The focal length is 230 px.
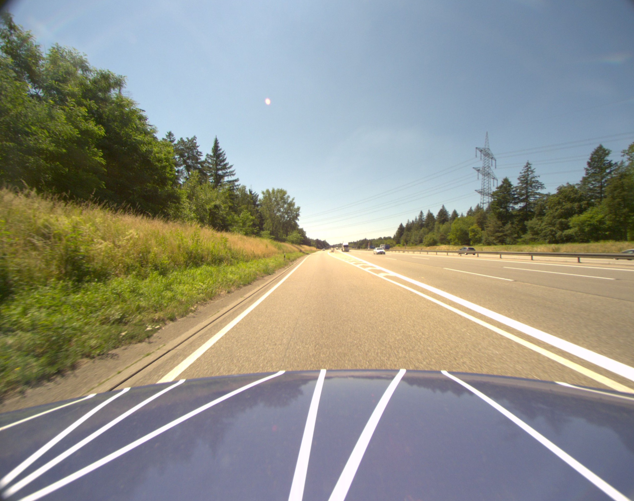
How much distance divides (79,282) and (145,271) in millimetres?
2266

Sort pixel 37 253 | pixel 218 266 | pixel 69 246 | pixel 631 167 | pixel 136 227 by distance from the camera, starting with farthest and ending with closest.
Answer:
pixel 631 167 → pixel 218 266 → pixel 136 227 → pixel 69 246 → pixel 37 253

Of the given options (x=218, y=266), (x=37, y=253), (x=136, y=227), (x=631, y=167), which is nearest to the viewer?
(x=37, y=253)

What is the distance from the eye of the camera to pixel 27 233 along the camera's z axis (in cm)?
524

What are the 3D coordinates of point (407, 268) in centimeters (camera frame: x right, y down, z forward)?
(667, 128, 1695)

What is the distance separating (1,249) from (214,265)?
742cm

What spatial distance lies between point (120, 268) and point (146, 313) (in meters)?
2.07

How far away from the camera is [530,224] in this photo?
2724 inches

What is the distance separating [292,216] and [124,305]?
6894 centimetres

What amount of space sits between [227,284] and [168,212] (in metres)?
16.2

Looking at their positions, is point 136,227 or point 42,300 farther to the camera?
point 136,227

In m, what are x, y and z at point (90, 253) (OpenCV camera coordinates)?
(-5.36, 0.07, 5.71)

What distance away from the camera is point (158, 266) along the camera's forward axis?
24.8 feet

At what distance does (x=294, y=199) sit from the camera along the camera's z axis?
76177mm

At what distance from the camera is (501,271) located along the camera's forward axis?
13197 mm

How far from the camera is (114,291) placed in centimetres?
542

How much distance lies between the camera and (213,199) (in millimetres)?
26881

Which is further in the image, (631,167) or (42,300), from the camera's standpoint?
(631,167)

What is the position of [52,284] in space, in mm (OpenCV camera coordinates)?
(-5207, 680, 4783)

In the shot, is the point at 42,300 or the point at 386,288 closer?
the point at 42,300

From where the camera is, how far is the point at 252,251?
18.8m

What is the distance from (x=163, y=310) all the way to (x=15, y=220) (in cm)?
373

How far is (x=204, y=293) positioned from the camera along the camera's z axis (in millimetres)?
7749
